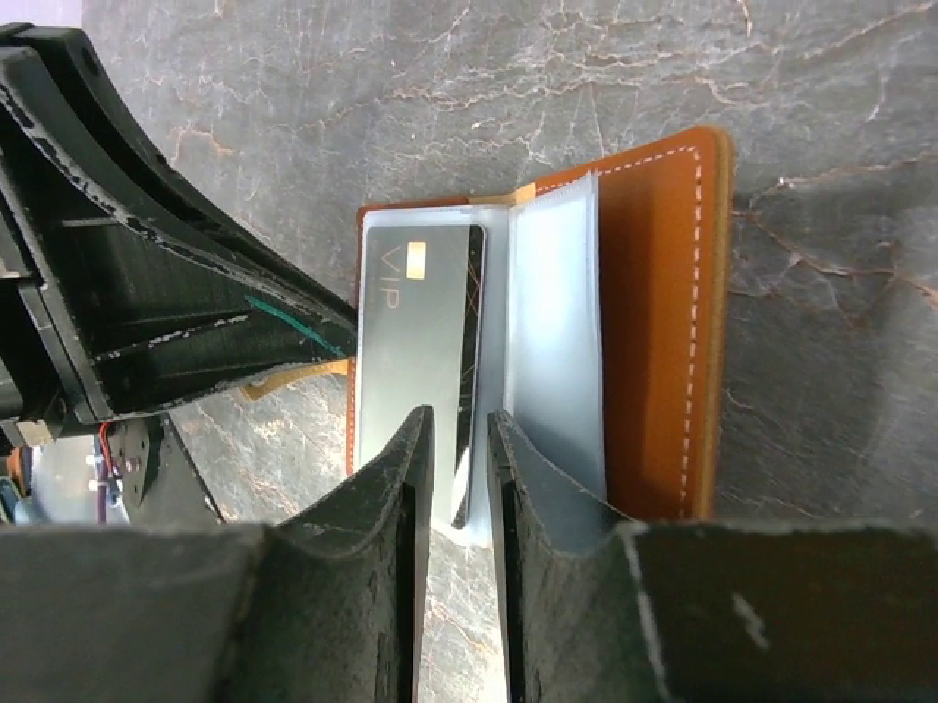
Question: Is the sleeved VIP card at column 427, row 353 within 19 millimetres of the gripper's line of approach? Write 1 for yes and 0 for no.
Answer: 1

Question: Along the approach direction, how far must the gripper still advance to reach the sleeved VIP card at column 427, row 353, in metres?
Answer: 0.022 metres

